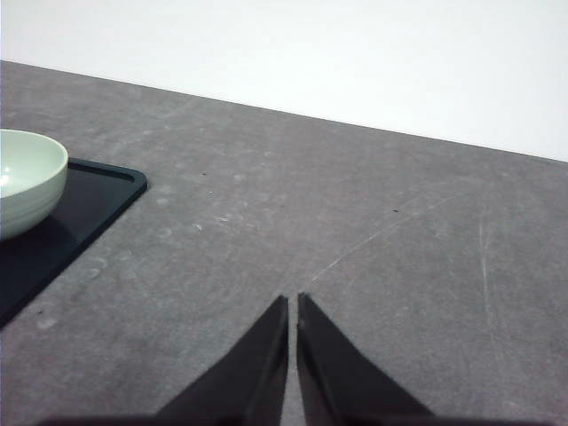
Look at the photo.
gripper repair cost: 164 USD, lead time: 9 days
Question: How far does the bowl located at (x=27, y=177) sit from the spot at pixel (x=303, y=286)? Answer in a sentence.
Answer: The straight-line distance between the spot at pixel (x=303, y=286) and the bowl located at (x=27, y=177) is 0.259 metres.

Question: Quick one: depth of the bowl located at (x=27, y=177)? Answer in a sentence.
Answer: From the viewpoint of this photo, the bowl located at (x=27, y=177) is 0.353 metres away.

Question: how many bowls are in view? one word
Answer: One

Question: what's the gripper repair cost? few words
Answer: 164 USD

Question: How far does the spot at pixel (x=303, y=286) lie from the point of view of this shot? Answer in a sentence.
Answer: The camera depth at the spot at pixel (x=303, y=286) is 0.326 metres.

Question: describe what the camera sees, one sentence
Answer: A mottled grey surface with a pale green bowl on a black tray-like item at the left edge, a white background behind, and dark gripper tips at the bottom.

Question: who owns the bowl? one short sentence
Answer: I can't tell who owns it from the photo.

